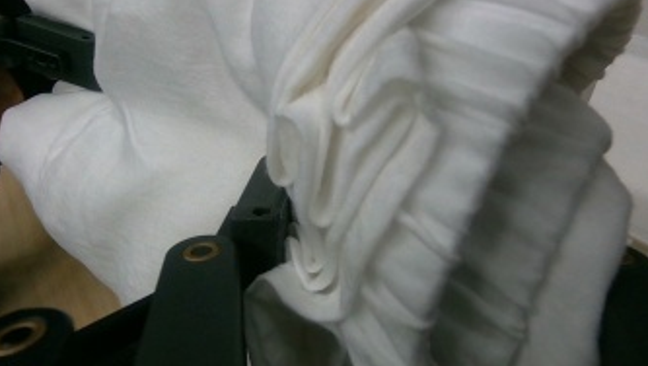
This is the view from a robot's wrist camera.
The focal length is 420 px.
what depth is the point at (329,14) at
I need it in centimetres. 6.6
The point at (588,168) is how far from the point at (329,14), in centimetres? 4.6
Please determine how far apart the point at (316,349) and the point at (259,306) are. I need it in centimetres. 1.2
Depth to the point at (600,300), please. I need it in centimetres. 6.0
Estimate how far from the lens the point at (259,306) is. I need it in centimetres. 7.1
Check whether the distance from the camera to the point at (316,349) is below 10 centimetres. yep
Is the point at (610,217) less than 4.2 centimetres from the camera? nope
